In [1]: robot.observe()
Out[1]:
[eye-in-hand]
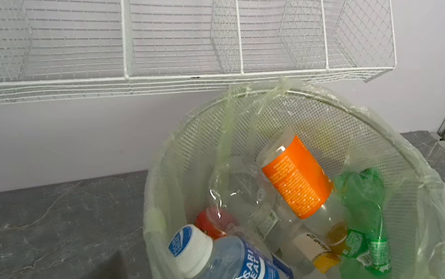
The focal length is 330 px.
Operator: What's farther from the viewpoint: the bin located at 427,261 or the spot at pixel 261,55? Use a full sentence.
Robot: Comparing the spot at pixel 261,55 and the bin located at 427,261, the more distant object is the spot at pixel 261,55.
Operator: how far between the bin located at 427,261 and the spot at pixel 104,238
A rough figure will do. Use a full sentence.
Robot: The distance from the bin located at 427,261 to the spot at pixel 104,238 is 18 inches.
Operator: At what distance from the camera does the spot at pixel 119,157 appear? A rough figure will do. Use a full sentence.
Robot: The distance from the camera to the spot at pixel 119,157 is 25 inches.
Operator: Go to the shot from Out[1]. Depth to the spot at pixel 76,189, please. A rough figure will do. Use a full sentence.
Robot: Along the camera's viewing axis, the spot at pixel 76,189 is 25 inches out.
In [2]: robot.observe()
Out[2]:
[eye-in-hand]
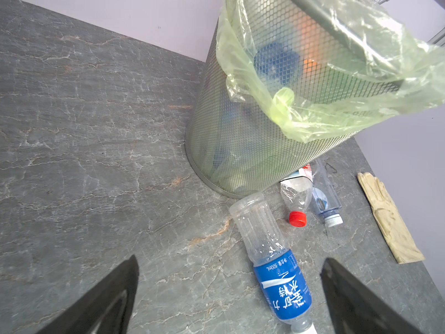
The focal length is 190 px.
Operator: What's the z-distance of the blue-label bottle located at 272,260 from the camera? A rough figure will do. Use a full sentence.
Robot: The blue-label bottle located at 272,260 sits 11 inches from the camera.
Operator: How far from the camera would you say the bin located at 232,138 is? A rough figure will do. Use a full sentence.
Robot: The distance between the lens and the bin located at 232,138 is 10 inches.
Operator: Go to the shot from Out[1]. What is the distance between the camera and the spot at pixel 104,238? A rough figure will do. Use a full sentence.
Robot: The z-distance from the camera to the spot at pixel 104,238 is 23 inches.
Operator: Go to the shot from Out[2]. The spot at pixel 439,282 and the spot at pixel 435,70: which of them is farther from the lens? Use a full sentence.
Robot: Of the spot at pixel 439,282 and the spot at pixel 435,70, the one farther from the camera is the spot at pixel 439,282.
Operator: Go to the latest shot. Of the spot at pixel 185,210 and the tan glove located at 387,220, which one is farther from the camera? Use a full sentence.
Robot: Comparing the spot at pixel 185,210 and the tan glove located at 387,220, the more distant object is the tan glove located at 387,220.
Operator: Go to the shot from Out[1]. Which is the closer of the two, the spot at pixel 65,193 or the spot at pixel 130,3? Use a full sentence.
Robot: Of the spot at pixel 130,3 and the spot at pixel 65,193, the one nearer the lens is the spot at pixel 130,3.
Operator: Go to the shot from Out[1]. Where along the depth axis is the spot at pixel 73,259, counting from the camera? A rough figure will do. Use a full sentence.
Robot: The range from the camera to the spot at pixel 73,259 is 22 inches.
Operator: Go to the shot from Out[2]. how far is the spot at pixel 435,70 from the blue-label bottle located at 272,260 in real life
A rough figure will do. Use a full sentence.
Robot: The direct distance between the blue-label bottle located at 272,260 and the spot at pixel 435,70 works out to 10 inches.
